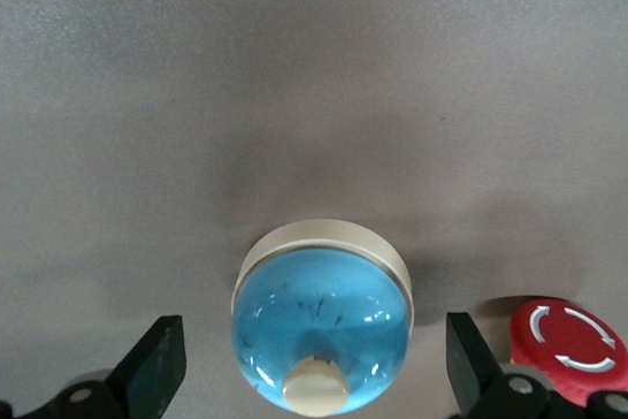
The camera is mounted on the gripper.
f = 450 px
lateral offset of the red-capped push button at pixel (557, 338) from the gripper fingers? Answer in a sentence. To line the gripper up with the red-capped push button at pixel (557, 338), it needs to move 0.081 m right.
